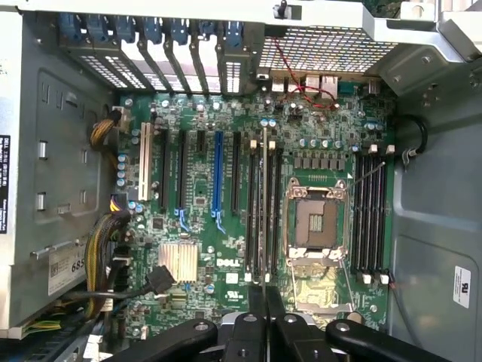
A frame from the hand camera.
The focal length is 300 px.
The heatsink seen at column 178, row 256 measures 4.3cm across.
